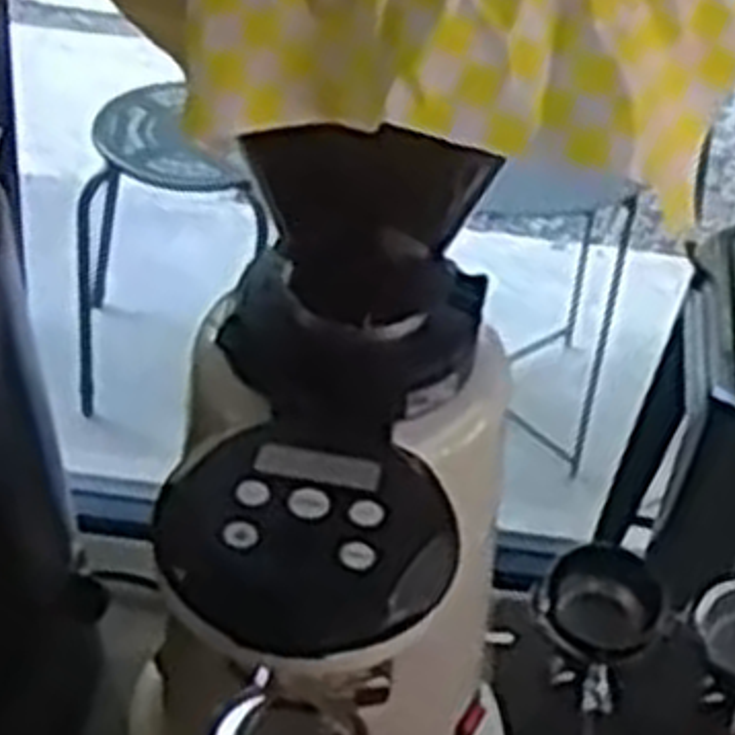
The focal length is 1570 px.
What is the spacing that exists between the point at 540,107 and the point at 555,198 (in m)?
2.246

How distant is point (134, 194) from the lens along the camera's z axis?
251.1cm

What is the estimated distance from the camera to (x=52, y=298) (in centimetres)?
244.0

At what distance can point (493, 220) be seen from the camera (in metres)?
2.867

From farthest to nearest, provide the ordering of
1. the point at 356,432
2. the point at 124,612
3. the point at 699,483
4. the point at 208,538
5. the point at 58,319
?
the point at 58,319
the point at 699,483
the point at 124,612
the point at 356,432
the point at 208,538

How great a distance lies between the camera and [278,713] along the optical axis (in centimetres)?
73.1

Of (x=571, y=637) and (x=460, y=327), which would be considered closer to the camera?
(x=460, y=327)

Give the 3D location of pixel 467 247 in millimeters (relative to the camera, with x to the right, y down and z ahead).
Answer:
(181, -219, 2851)

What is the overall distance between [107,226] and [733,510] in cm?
134.5

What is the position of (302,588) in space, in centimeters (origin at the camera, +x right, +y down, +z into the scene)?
(-2.4, 8.1, 59.0)

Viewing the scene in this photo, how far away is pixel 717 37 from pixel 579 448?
1.963 meters

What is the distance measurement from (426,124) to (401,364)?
0.781ft

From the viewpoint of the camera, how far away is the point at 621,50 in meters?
0.471

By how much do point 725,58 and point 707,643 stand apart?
52.5cm

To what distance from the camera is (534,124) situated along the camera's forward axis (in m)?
0.463

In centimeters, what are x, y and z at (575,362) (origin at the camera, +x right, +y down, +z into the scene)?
(34.9, -1.0, 265.7)

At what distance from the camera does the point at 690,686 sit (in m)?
0.945

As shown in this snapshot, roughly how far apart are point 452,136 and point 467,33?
32 mm

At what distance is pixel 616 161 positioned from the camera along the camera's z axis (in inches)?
18.14

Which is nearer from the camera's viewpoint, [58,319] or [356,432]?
[356,432]

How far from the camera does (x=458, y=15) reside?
0.455 m

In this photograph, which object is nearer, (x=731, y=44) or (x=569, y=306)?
(x=731, y=44)

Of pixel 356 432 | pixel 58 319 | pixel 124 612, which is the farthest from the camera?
pixel 58 319
